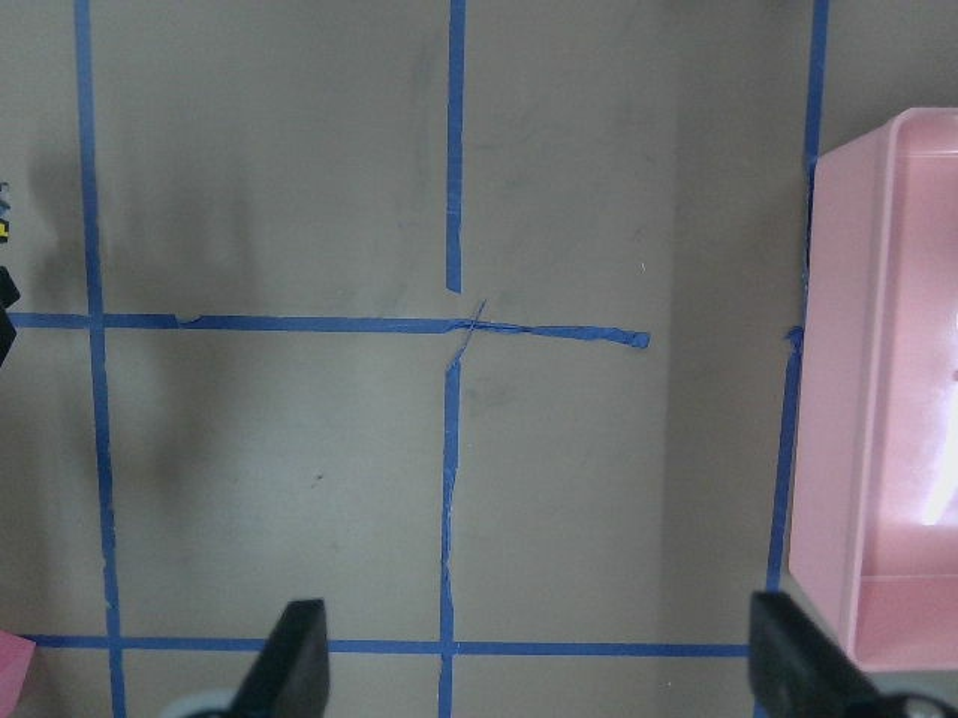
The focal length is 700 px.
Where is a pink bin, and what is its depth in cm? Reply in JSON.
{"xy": [873, 557], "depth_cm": 50.0}
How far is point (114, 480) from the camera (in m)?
0.49
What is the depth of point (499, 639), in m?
0.51
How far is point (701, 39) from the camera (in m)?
0.45
